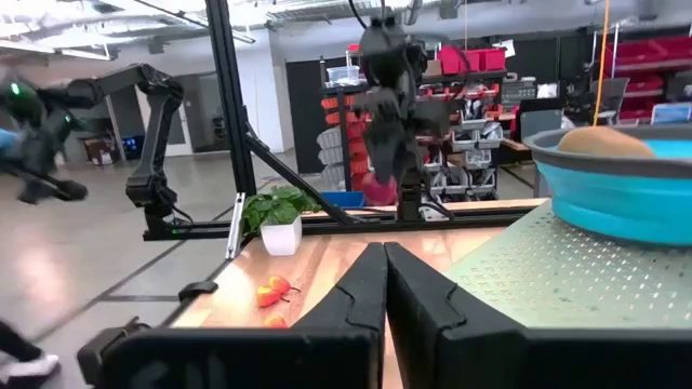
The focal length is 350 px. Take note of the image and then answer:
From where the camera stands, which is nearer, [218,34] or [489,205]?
[218,34]

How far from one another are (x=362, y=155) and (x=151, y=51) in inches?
156.23

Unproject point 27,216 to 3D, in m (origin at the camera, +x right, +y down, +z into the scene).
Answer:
(-4.017, 0.253, 4.341)

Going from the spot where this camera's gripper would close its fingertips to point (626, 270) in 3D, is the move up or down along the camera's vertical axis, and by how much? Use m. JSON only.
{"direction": "down", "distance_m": 0.035}

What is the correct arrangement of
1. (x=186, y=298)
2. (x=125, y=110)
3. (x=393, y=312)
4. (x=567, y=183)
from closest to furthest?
(x=393, y=312) < (x=567, y=183) < (x=186, y=298) < (x=125, y=110)

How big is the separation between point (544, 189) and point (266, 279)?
8.259 ft

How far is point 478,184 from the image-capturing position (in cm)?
235.8

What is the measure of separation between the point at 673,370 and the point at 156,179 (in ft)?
2.979

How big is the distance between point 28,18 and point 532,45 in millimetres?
6180

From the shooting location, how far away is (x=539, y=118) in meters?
2.159

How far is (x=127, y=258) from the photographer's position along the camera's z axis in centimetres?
287.4

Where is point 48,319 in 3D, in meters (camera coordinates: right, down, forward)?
(-1.810, 0.743, 2.091)

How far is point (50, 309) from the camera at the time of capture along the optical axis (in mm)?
2185

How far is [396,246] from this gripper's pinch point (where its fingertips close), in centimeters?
0.9

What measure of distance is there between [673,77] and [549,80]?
1.345 meters

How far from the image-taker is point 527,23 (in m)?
4.545

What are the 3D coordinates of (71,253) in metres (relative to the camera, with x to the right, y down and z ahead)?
(-2.449, 0.506, 3.072)

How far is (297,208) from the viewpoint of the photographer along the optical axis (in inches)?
27.36

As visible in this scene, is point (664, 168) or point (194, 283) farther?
point (194, 283)

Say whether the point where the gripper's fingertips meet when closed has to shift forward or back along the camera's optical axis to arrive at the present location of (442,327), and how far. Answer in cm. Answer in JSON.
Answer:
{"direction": "back", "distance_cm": 5.1}

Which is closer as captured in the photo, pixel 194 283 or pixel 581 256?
pixel 581 256

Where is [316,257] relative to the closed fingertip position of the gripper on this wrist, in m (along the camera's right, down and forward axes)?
(-0.070, 0.100, 0.567)

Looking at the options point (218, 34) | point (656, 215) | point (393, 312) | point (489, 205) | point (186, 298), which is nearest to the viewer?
point (393, 312)

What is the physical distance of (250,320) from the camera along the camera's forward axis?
49.5cm

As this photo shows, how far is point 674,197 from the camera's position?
0.237 meters

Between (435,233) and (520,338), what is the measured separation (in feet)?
2.365

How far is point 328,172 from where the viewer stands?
298.5 cm
